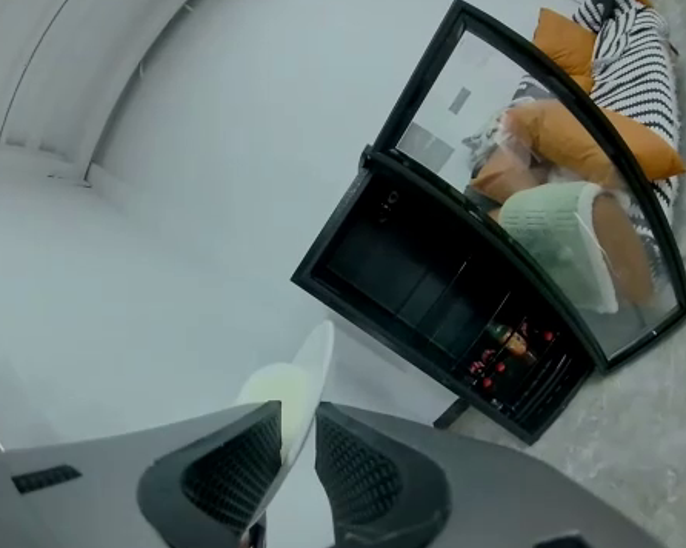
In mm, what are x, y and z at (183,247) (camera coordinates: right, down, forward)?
(-822, -156, 1041)

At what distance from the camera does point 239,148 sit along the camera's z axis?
101.1 centimetres

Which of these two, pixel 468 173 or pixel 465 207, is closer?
pixel 465 207

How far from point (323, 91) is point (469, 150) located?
71.4cm

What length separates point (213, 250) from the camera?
1.044 metres

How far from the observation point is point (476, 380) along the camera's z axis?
72.8 cm

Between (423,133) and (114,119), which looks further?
(114,119)

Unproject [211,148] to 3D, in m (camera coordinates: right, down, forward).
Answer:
(-0.646, -0.664, 1.008)

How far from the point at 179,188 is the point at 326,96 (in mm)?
888

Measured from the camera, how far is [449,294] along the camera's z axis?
0.878m

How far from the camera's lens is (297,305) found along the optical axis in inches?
41.69

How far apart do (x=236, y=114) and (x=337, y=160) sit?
1.935 feet

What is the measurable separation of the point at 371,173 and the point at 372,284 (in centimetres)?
42.9

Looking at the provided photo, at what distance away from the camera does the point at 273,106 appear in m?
0.995

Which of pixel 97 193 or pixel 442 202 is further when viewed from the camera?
pixel 97 193

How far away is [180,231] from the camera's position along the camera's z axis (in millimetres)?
1037

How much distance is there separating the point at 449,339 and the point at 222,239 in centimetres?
111.3

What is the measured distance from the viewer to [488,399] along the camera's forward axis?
2.082ft

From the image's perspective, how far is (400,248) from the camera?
86.7 cm

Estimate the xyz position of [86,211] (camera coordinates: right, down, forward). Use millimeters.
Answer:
(-1368, -386, 800)

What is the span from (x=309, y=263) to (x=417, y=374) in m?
0.807
